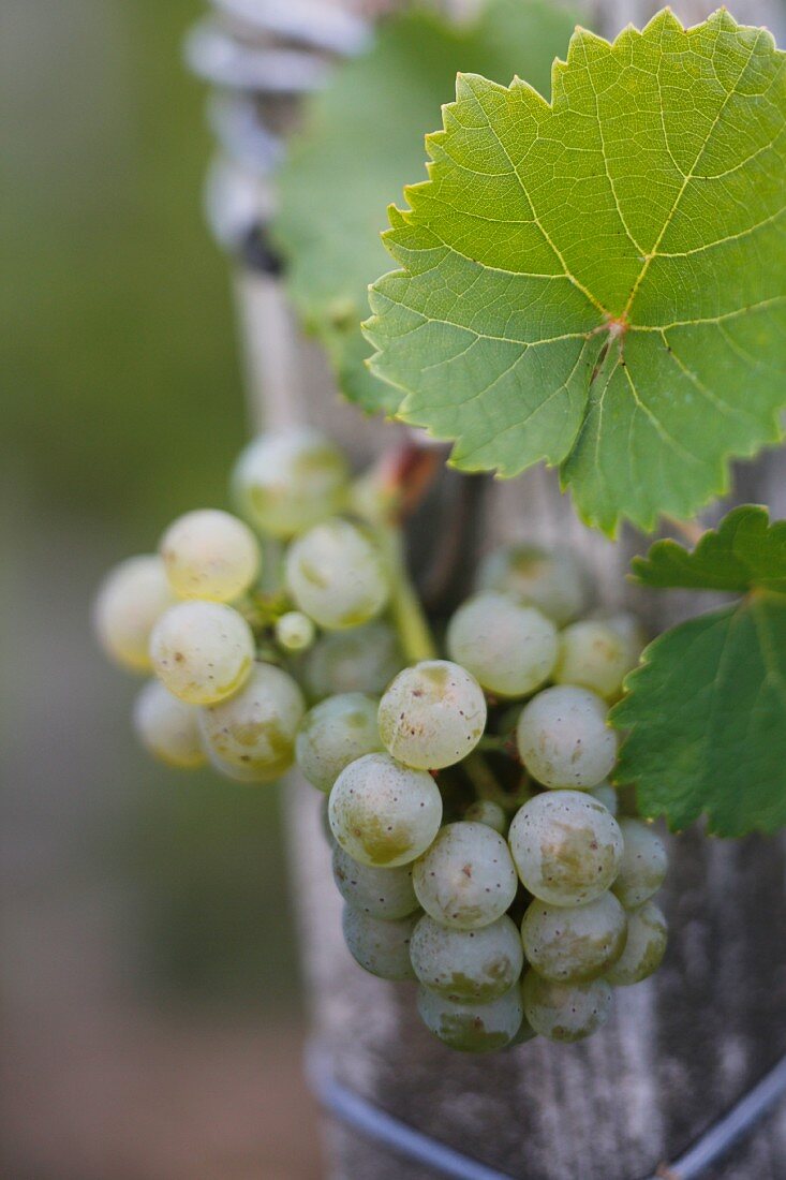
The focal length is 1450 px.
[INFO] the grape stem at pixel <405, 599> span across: 0.4 cm
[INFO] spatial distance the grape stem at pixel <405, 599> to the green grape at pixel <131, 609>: 3.8 cm
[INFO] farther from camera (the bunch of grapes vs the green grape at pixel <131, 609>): the green grape
